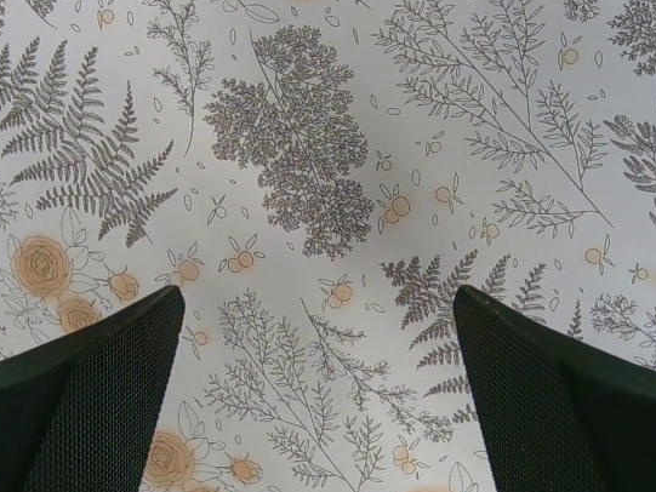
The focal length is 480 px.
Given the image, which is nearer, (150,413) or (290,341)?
(150,413)

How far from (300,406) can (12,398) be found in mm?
240

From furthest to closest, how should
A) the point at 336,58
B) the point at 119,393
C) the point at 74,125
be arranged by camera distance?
the point at 74,125
the point at 336,58
the point at 119,393

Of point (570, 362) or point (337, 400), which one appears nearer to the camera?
point (570, 362)

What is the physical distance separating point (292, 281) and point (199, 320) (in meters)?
0.064

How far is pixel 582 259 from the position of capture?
0.861 ft

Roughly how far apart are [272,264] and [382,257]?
0.213 feet

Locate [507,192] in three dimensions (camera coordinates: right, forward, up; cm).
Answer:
(9.9, 26.1, 3.0)

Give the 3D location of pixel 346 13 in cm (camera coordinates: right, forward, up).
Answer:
(1.0, 25.6, 12.7)

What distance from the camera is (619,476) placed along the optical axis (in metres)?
0.068

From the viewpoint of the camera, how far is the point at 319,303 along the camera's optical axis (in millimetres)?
283

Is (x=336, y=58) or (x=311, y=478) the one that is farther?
(x=311, y=478)

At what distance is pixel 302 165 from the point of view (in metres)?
0.271

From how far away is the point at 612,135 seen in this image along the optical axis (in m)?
0.251

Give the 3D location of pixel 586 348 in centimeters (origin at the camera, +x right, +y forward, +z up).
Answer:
(5.1, 9.4, -2.0)

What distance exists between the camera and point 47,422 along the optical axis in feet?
0.253

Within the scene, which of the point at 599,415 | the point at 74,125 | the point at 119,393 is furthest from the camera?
the point at 74,125

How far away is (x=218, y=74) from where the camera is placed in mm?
269

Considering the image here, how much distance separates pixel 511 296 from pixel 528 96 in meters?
0.110

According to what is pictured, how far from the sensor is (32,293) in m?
0.303

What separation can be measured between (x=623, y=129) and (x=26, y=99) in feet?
1.129

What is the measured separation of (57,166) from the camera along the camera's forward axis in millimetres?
288

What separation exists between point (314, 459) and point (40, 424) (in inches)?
9.83
